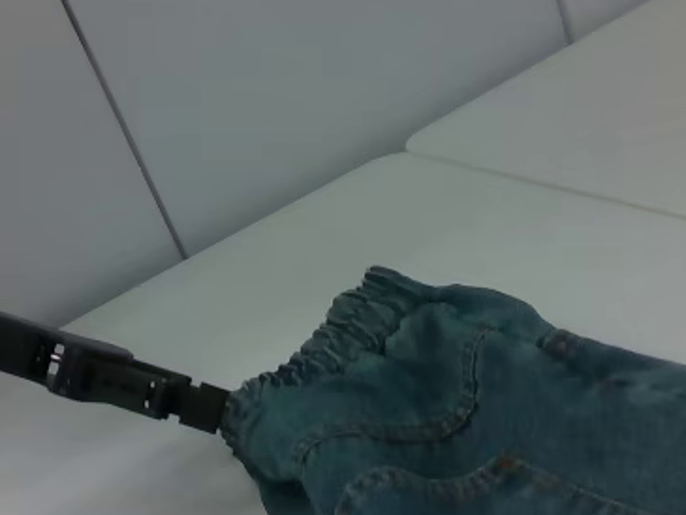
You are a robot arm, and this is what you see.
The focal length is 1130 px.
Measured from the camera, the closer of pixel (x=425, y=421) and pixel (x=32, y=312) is pixel (x=425, y=421).
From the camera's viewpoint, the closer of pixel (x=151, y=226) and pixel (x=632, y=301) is pixel (x=632, y=301).
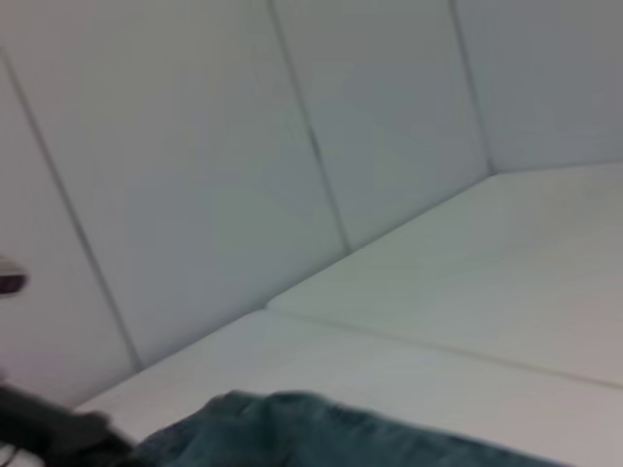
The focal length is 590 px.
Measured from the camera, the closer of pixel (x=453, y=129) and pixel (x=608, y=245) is pixel (x=608, y=245).
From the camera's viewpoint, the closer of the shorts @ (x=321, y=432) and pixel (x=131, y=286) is the shorts @ (x=321, y=432).
